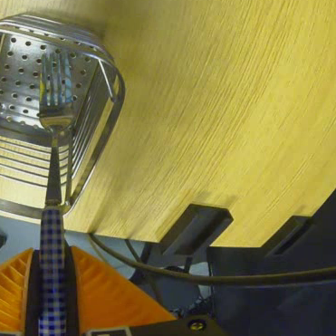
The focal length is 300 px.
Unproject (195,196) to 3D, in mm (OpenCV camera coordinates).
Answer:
(30, 34, 314)

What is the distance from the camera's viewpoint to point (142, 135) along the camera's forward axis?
251 millimetres

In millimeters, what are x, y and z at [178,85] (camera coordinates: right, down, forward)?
(11, -73, 228)

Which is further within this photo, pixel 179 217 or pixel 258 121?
pixel 179 217

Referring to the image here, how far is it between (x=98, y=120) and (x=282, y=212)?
0.283 meters

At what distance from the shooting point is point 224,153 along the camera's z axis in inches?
11.21

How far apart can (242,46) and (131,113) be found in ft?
0.367

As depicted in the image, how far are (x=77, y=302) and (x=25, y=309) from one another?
0.063ft

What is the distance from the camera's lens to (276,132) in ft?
0.931

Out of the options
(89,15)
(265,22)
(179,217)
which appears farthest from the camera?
(179,217)

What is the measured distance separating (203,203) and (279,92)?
0.151m

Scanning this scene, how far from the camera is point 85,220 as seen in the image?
1.001 feet

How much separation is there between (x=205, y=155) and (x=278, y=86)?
0.328 feet

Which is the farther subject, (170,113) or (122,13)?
(170,113)

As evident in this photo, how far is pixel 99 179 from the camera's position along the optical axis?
273 millimetres

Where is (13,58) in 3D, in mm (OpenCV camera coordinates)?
(-102, -87, 170)

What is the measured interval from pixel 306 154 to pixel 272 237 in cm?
15.6

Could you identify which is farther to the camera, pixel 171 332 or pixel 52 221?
pixel 52 221

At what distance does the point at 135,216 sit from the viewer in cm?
31.5

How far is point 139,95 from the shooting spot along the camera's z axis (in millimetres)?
226

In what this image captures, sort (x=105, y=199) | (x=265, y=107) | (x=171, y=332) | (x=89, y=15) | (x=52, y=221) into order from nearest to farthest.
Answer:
(x=171, y=332), (x=52, y=221), (x=89, y=15), (x=265, y=107), (x=105, y=199)

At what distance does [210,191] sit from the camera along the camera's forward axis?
1.033 feet

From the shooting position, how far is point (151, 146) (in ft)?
0.856
